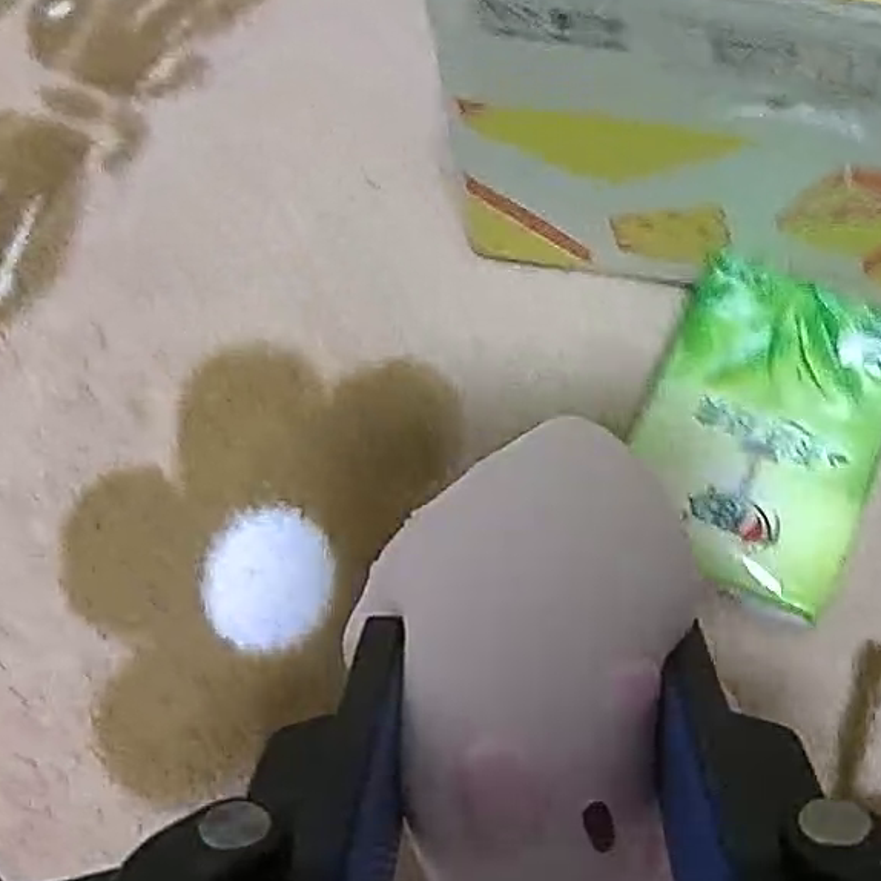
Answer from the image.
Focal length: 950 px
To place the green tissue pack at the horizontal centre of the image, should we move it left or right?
Left
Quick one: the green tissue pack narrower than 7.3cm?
Yes
